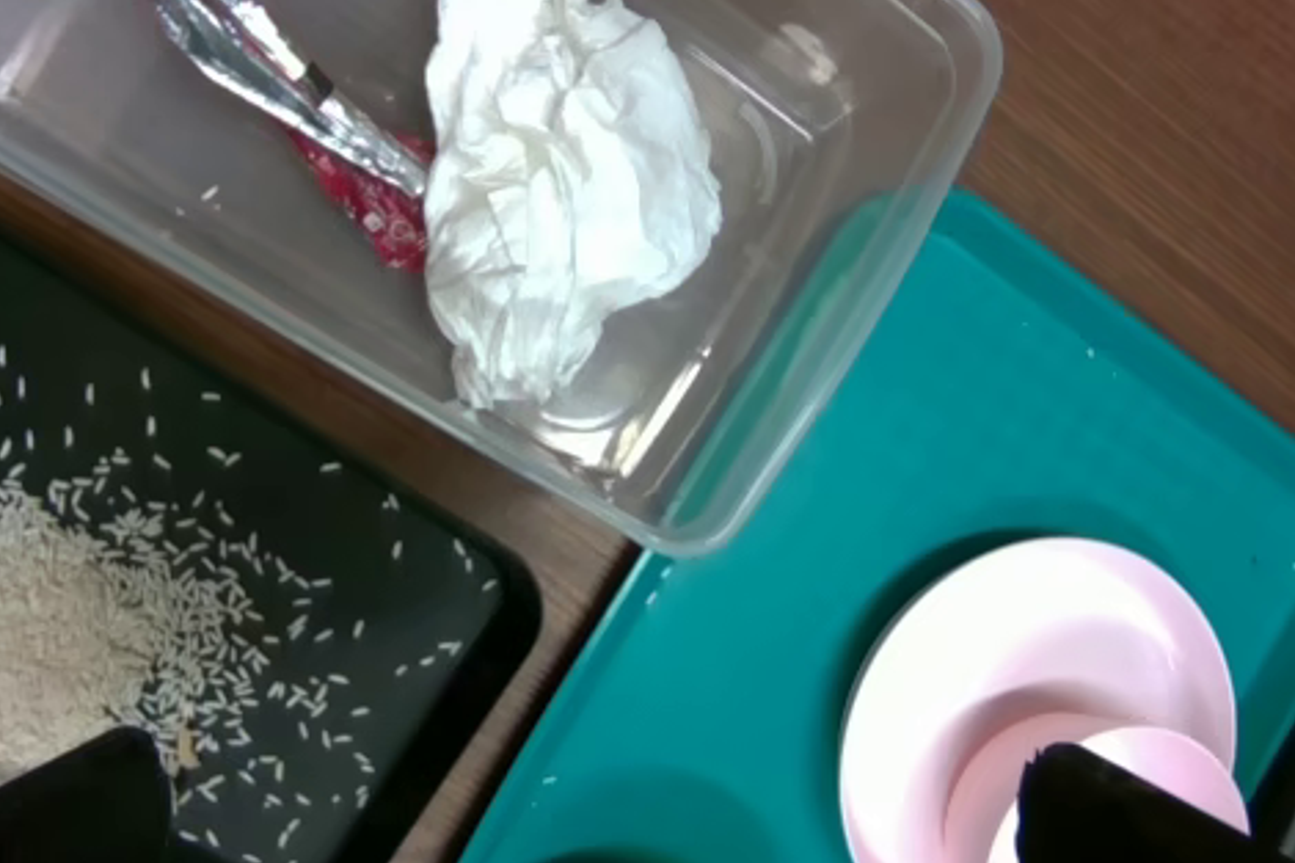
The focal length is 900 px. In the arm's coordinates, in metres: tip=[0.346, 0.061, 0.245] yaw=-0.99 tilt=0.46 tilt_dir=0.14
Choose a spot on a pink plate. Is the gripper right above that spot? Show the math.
Pink plate: at (1056, 627)
Where the gripper would land: (460, 521)
Gap right in the image ≈ 0.255 m
Gap up in the image ≈ -0.048 m
Image right, in the arm's axes = (cos(yaw), sin(yaw)) = (cos(-0.99), sin(-0.99)) = (0.549, -0.836)
Image up, in the arm's axes = (-sin(yaw), cos(yaw)) = (0.836, 0.549)
Move = gap right * image right + gap up * image up = 0.255 * (0.549, -0.836) + (-0.048) * (0.836, 0.549) = (0.100, -0.240) m
Goal = tip + move = (0.346, 0.061) + (0.100, -0.240) = (0.446, -0.179) m
Length of the move = sqrt(0.100^2 + (-0.240)^2) = 0.260 m
Lined up (within 0.02 m)? 0.260 >= 0.02, so no
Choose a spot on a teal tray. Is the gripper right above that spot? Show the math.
Teal tray: at (1020, 423)
Where the gripper would land: (460, 521)
Gap right in the image ≈ 0.239 m
Gap up in the image ≈ 0.040 m
Image right, in the arm's axes = (cos(yaw), sin(yaw)) = (cos(-0.99), sin(-0.99)) = (0.549, -0.836)
Image up, in the arm's axes = (-sin(yaw), cos(yaw)) = (0.836, 0.549)
Move = gap right * image right + gap up * image up = 0.239 * (0.549, -0.836) + 0.040 * (0.836, 0.549) = (0.165, -0.178) m
Goal = tip + move = (0.346, 0.061) + (0.165, -0.178) = (0.511, -0.117) m
Length of the move = sqrt(0.165^2 + (-0.178)^2) = 0.243 m
Lined up (within 0.02 m)? 0.243 >= 0.02, so no
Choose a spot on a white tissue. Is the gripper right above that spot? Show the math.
White tissue: at (574, 213)
Where the gripper would land: (460, 521)
Gap right in the image ≈ 0.034 m
Gap up in the image ≈ 0.107 m
Image right, in the arm's axes = (cos(yaw), sin(yaw)) = (cos(-0.99), sin(-0.99)) = (0.549, -0.836)
Image up, in the arm's axes = (-sin(yaw), cos(yaw)) = (0.836, 0.549)
Move = gap right * image right + gap up * image up = 0.034 * (0.549, -0.836) + 0.107 * (0.836, 0.549) = (0.108, 0.030) m
Goal = tip + move = (0.346, 0.061) + (0.108, 0.030) = (0.454, 0.091) m
Length of the move = sqrt(0.108^2 + 0.030^2) = 0.112 m
Lined up (within 0.02 m)? 0.112 >= 0.02, so no
